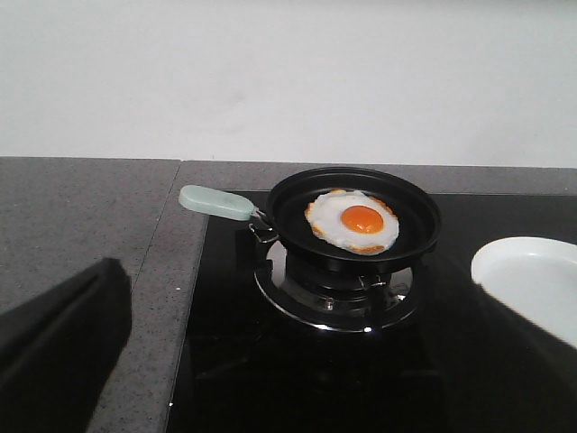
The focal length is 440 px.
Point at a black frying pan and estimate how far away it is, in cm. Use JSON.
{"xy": [296, 200], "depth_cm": 46.3}
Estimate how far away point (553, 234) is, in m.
0.555
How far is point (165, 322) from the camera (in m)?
0.407
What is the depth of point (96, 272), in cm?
8.6
